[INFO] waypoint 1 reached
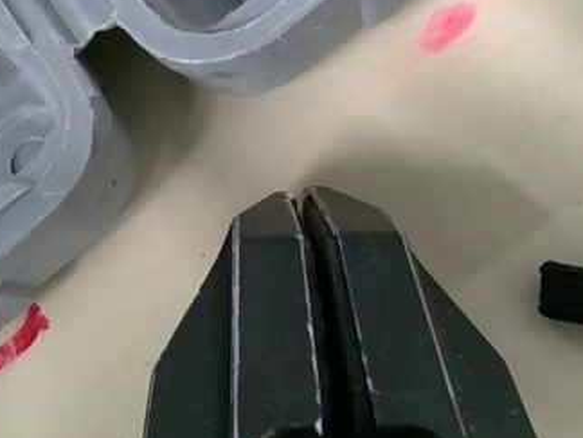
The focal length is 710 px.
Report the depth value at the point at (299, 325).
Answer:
~7 cm.
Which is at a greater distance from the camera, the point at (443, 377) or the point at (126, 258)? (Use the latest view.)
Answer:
The point at (126, 258).
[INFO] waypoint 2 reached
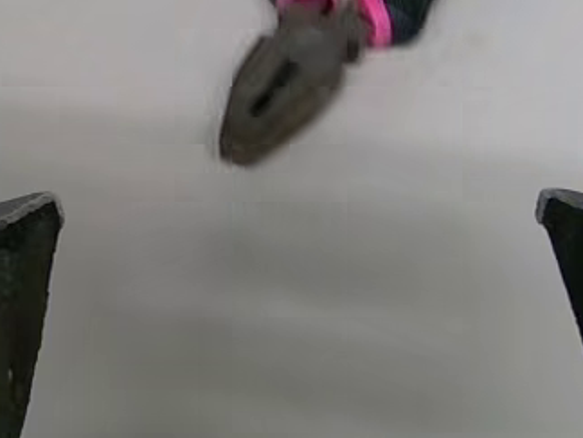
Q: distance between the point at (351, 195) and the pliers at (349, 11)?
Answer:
~6 cm.
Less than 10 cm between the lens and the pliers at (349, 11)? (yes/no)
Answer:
No.
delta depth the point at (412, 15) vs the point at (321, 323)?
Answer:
~6 cm.
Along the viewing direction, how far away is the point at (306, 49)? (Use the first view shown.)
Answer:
~10 cm.
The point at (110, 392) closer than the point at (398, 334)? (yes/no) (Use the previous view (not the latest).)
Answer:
No.
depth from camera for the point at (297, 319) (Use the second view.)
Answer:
~15 cm.
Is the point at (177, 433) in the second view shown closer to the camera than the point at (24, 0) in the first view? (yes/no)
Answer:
No.
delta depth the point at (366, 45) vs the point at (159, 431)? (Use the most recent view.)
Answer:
~7 cm.
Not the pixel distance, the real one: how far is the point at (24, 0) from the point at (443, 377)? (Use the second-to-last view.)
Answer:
~8 cm.
